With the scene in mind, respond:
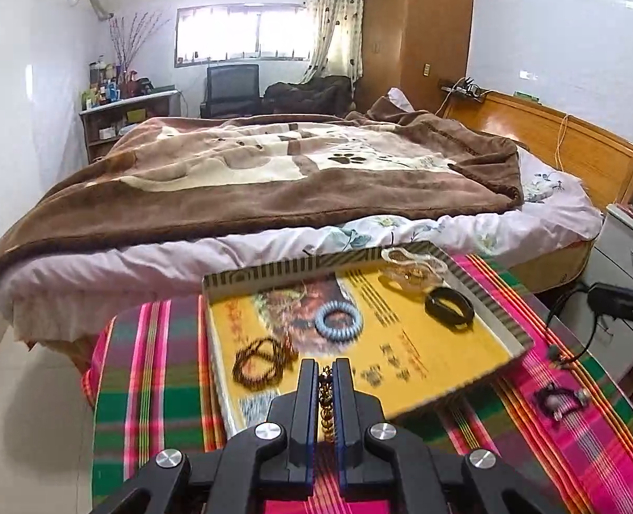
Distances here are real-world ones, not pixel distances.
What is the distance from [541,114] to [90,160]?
295.2 centimetres

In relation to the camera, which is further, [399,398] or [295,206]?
[295,206]

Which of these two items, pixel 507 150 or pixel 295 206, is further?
pixel 507 150

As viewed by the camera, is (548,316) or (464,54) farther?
(464,54)

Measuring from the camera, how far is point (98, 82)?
1800 mm

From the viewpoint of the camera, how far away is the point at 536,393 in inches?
10.58

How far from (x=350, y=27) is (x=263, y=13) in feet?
2.42

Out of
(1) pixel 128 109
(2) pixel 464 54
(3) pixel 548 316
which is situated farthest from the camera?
(1) pixel 128 109

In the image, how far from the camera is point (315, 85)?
2.32 metres

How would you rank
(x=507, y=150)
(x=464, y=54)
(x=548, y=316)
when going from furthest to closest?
(x=464, y=54) → (x=507, y=150) → (x=548, y=316)

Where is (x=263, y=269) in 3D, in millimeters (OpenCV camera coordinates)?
(-65, 15, 394)

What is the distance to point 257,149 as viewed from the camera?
1.04 metres

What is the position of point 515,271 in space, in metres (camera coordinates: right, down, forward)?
(0.567, 0.032, 0.791)

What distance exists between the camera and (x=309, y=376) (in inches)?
4.12

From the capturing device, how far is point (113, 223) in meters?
0.57

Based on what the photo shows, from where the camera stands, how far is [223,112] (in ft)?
7.56

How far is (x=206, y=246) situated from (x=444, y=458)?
570 millimetres

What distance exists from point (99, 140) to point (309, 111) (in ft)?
5.21

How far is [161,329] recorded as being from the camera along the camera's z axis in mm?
333

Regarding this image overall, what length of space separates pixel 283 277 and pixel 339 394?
31.8 cm

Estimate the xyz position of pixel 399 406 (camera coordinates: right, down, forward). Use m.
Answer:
(0.076, 0.136, 0.265)

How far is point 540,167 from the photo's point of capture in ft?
3.59

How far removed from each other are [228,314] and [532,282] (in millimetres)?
919
